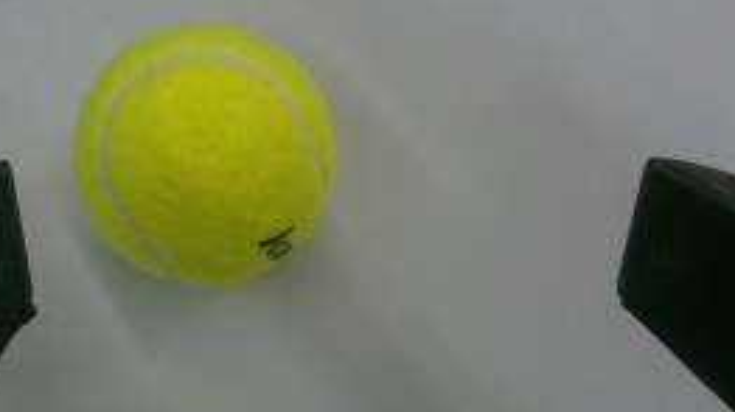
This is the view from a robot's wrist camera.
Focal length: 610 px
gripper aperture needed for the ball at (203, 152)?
About 6.3 cm
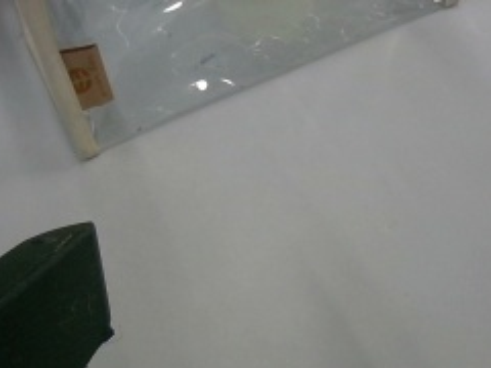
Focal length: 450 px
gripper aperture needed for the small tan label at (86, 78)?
About 1.5 cm
